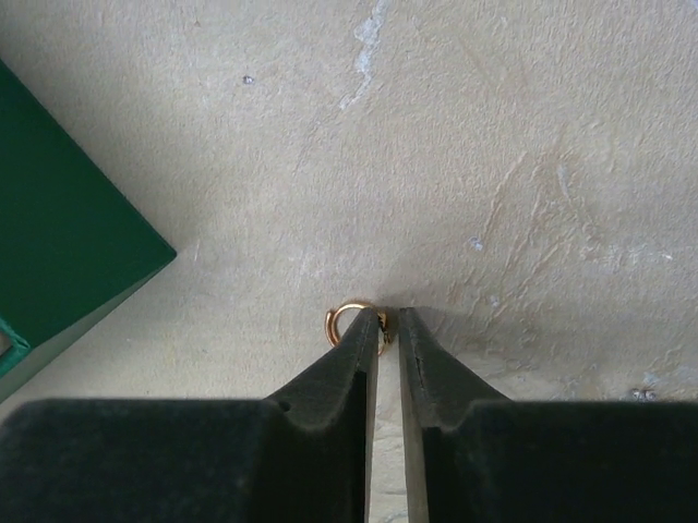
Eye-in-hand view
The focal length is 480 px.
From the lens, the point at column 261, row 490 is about 3.6cm away.
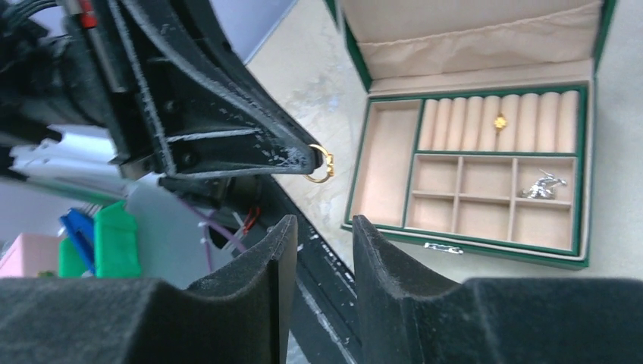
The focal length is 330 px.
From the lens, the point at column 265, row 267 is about 8.6cm away.
